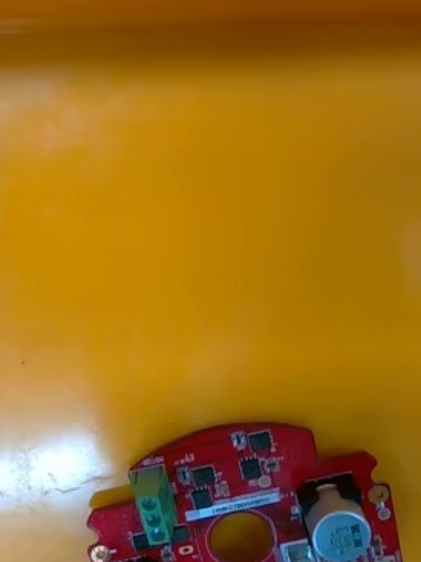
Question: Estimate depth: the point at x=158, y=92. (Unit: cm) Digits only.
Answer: 13.6

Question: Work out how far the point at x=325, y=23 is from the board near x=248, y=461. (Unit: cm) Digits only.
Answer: 11.3

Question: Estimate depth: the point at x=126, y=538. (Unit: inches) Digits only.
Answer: 6.8

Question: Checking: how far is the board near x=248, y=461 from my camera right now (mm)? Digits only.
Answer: 170

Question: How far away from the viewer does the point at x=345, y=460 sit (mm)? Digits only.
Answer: 173

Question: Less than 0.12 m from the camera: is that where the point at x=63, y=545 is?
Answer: No

